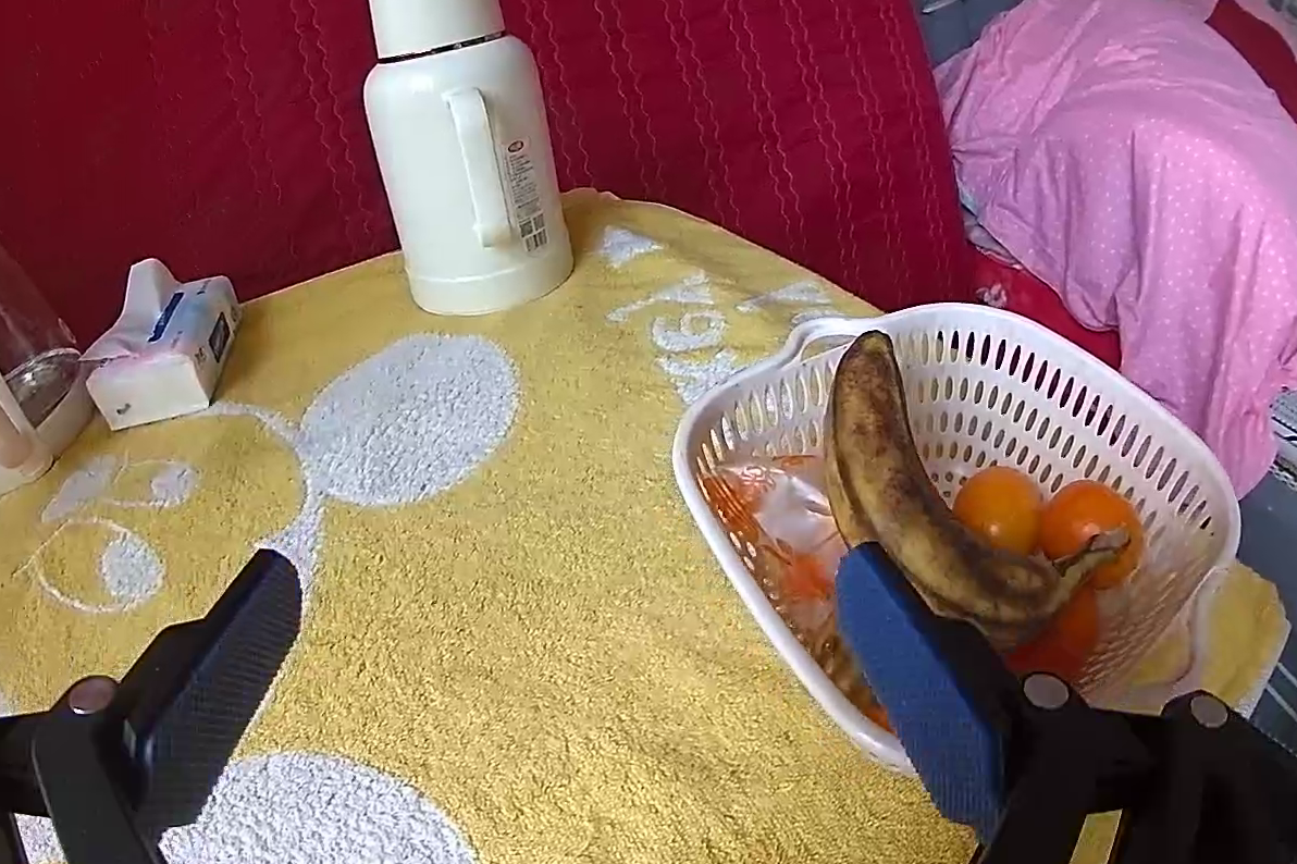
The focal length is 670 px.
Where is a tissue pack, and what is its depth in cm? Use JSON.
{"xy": [167, 362], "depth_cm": 39.0}
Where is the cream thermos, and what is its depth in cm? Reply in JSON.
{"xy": [466, 145], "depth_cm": 37.3}
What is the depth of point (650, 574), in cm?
25.0
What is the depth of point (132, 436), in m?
0.396
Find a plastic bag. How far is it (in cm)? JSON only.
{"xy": [776, 515], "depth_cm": 20.1}
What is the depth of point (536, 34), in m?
0.826
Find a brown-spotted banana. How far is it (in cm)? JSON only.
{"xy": [890, 482], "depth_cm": 16.6}
